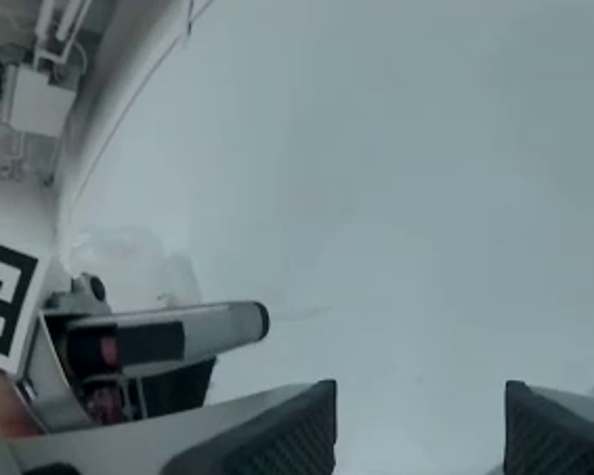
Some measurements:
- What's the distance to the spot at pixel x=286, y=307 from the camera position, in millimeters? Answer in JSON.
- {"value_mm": 654}
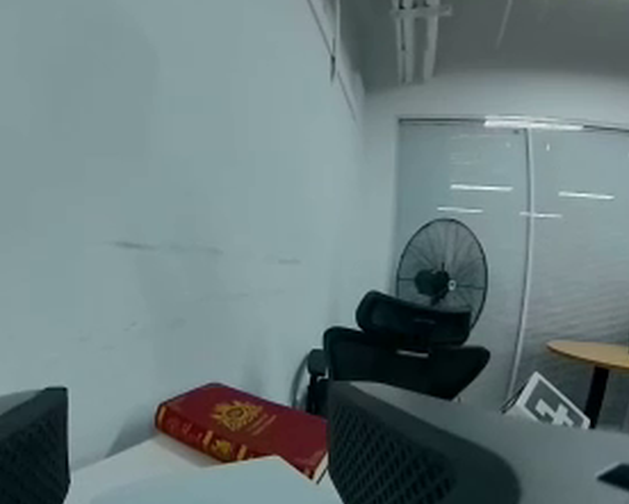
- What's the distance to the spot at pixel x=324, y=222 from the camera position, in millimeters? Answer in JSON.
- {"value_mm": 1680}
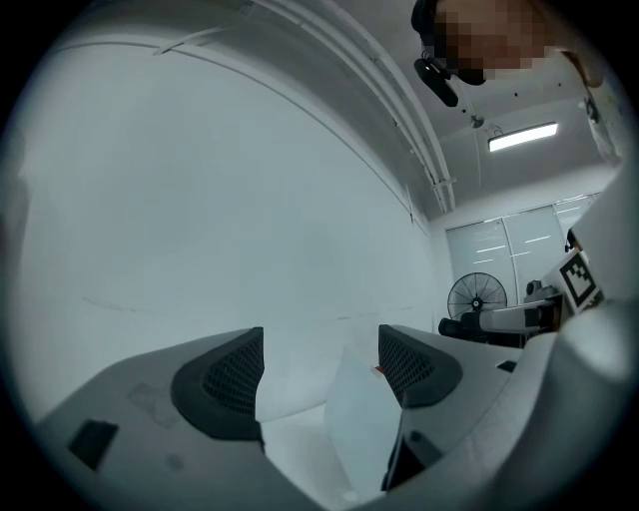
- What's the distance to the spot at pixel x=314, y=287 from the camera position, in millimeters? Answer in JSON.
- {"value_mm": 535}
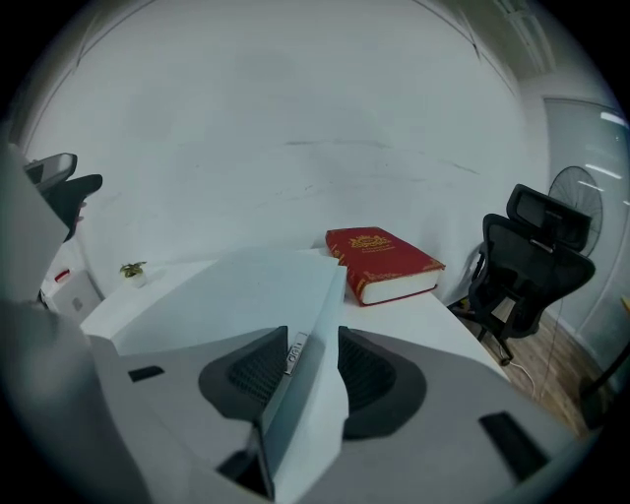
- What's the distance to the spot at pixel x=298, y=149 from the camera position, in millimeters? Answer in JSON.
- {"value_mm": 368}
